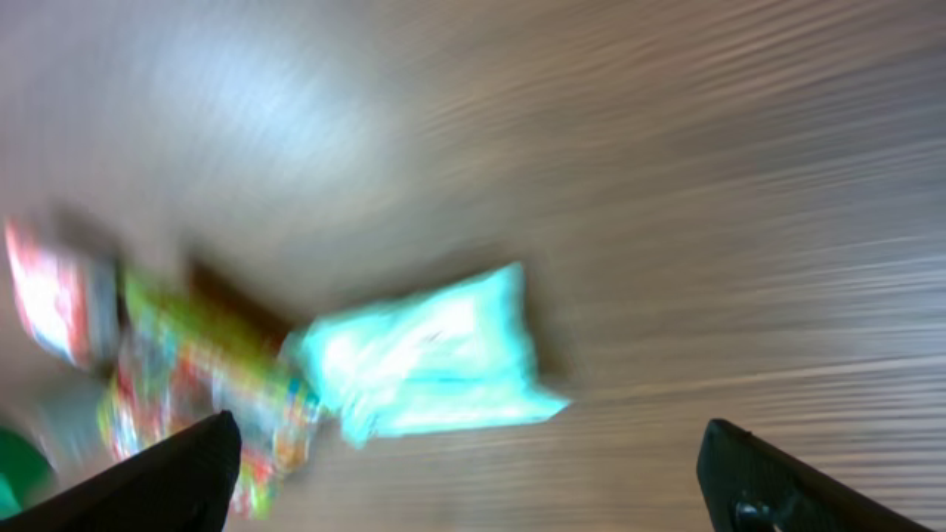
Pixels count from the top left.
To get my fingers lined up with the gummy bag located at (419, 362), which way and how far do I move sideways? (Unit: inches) left by 1.0 in
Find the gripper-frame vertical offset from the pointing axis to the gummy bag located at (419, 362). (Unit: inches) down by 2.7 in
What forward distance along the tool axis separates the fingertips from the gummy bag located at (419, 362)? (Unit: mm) around 118 mm
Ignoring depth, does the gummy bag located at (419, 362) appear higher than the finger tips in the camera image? yes
